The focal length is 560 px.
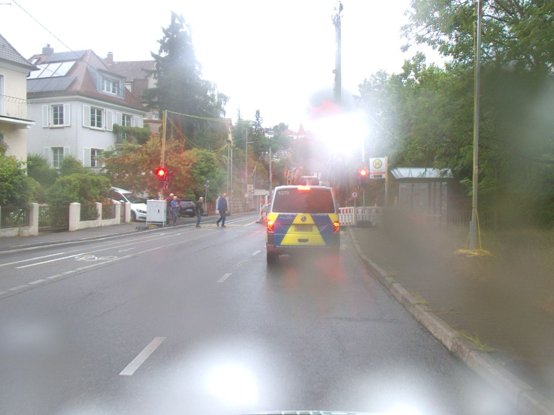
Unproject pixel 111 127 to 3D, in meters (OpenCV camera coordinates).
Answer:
(-13.23, -6.12, 44.80)

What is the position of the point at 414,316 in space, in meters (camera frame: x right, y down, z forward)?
(1.89, 1.43, 7.68)

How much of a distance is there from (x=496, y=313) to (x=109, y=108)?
4187 centimetres

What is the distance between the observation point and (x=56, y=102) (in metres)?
41.8

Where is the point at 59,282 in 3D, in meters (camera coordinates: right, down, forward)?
(-3.79, 1.24, 9.79)

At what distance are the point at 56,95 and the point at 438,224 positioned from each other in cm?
3071

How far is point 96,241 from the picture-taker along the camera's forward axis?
63.7ft

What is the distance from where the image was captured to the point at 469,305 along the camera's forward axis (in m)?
7.44

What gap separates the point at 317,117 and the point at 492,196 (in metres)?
9.99

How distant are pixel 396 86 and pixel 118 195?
20.9 metres

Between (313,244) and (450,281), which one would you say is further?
(313,244)

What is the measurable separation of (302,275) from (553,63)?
618 cm

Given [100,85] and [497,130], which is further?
[100,85]

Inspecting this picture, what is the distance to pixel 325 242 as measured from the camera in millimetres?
13535

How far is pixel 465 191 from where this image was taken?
2910 cm

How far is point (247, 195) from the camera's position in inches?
2778

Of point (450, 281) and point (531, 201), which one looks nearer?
point (450, 281)

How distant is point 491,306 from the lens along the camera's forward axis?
7.41 meters

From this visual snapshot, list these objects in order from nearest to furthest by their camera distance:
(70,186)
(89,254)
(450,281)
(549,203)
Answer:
(450,281)
(89,254)
(549,203)
(70,186)

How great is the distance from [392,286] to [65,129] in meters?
36.8

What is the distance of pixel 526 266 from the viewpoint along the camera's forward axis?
8.87m

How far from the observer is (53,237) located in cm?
2005

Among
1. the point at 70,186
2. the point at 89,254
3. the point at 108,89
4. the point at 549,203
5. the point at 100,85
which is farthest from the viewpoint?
the point at 108,89
